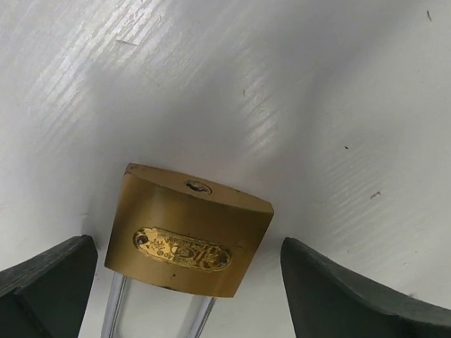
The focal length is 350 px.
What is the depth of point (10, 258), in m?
0.159
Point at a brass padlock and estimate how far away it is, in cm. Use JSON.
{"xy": [187, 235], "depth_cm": 13.0}
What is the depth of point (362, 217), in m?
0.143
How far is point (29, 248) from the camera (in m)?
0.155
